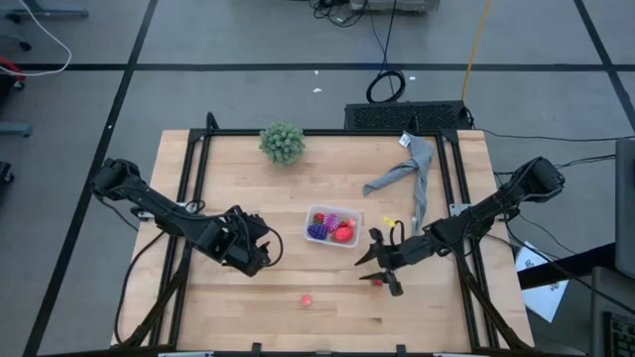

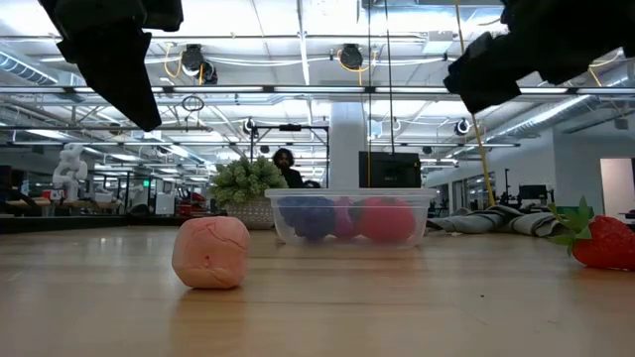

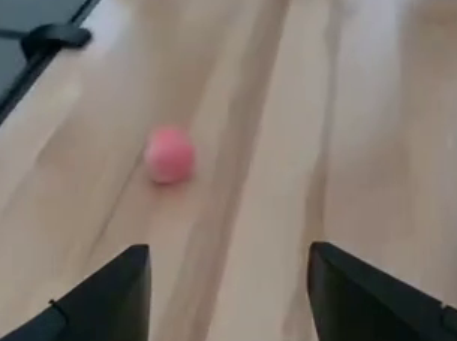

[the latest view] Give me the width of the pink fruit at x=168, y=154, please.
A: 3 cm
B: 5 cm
A
